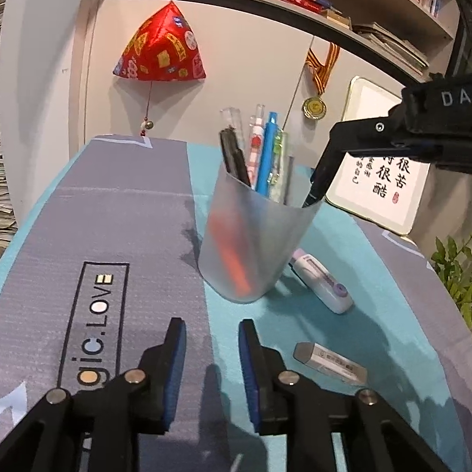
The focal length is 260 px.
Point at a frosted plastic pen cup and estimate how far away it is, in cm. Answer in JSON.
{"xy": [253, 234], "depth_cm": 16.7}
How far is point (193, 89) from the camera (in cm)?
53.9
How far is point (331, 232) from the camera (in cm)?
32.8
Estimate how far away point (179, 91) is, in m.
0.539
